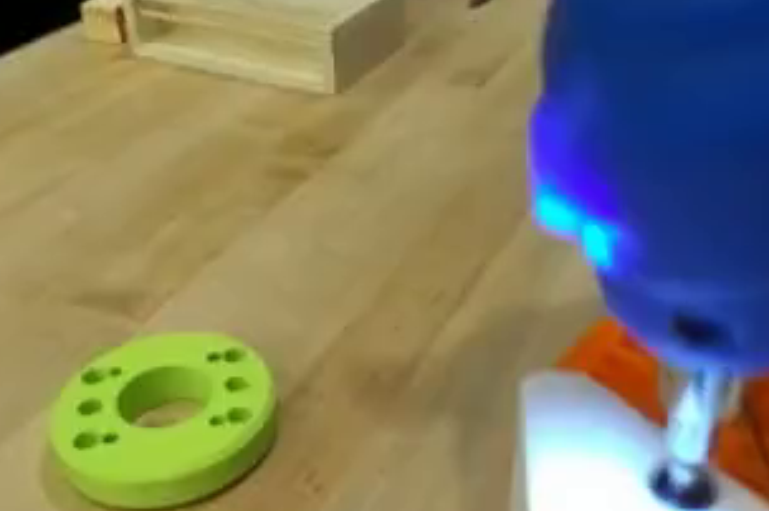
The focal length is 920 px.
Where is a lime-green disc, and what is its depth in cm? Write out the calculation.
Position in the image: (145, 466)
Edges: (51, 421), (274, 421)
Apparent size = 274 - 51 = 223 px
True size ≈ 8.7 cm
Distance from the camera = focal length · true size / apparent size = 920 · 8.7 / 223 = 35.9 cm
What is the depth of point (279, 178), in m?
0.57
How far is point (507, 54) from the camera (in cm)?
74.5
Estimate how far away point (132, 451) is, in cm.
35.1
